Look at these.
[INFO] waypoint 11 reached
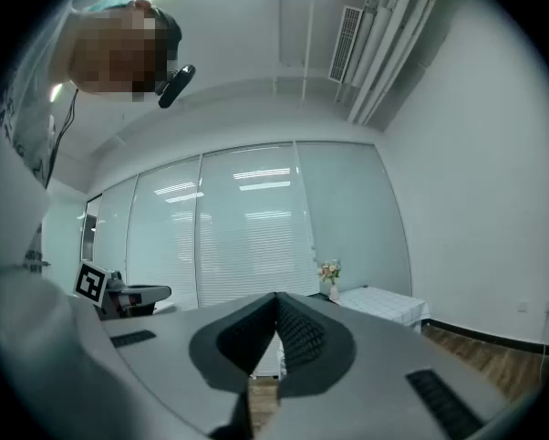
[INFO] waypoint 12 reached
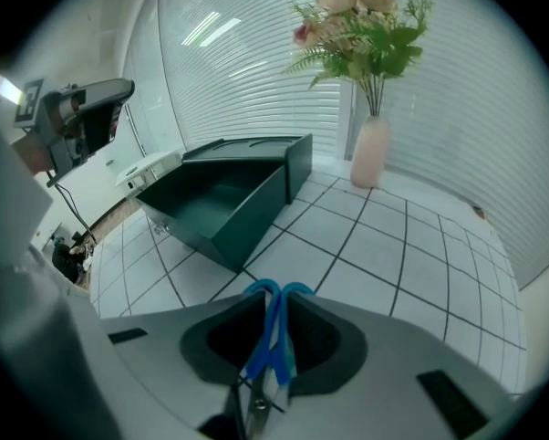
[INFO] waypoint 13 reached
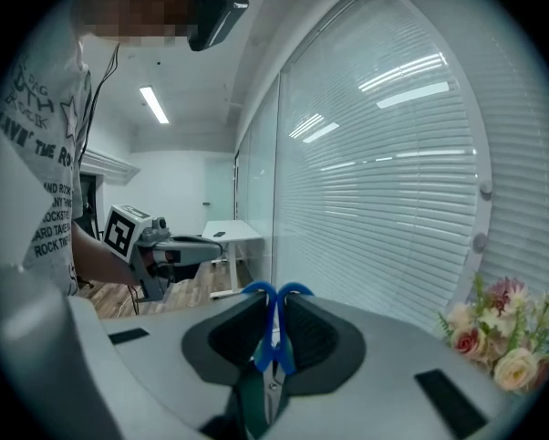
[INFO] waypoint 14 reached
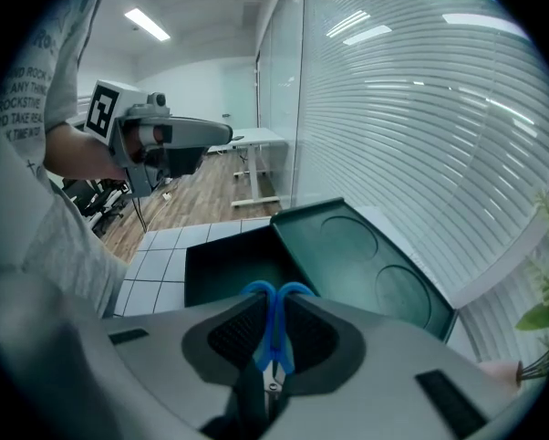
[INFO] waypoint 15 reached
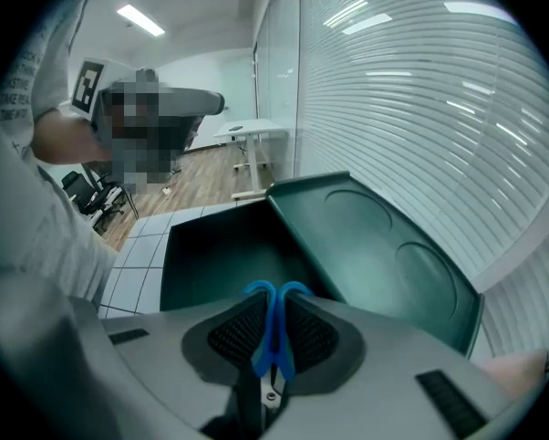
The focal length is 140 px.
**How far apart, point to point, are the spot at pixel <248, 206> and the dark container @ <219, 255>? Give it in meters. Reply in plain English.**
Estimated: 0.08 meters.

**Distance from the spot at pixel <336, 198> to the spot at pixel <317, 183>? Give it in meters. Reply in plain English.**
Somewhere around 0.03 meters.

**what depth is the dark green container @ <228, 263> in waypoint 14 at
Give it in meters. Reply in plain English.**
Depth: 0.20 meters.

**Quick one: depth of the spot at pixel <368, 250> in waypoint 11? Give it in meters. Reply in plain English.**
The camera is 1.15 meters from the spot at pixel <368, 250> in waypoint 11.

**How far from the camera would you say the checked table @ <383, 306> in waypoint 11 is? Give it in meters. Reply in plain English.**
Looks like 0.58 meters.

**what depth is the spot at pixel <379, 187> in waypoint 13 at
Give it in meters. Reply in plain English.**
Close to 0.36 meters.

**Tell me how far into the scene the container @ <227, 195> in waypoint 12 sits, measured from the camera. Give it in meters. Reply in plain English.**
About 0.24 meters from the camera.

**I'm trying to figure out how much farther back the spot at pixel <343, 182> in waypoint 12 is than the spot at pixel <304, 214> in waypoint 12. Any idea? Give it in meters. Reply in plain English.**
0.06 meters more distance.

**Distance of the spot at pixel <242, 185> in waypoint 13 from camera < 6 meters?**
Yes.

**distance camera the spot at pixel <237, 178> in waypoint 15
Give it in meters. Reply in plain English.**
1.93 meters, roughly.

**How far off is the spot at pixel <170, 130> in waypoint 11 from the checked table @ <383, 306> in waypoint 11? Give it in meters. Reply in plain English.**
About 3.14 meters, straight-line.

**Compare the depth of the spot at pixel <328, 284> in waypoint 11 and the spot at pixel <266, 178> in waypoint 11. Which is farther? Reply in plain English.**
The spot at pixel <266, 178> in waypoint 11 is further.

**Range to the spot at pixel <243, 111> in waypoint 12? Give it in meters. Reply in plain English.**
About 0.48 meters.

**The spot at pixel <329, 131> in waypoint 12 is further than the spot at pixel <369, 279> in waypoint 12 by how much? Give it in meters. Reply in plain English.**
Approximately 0.25 meters.

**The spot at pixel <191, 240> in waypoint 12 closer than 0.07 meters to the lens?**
No.

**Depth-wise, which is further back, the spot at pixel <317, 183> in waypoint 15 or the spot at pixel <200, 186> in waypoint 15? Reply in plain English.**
Looks like the spot at pixel <200, 186> in waypoint 15.

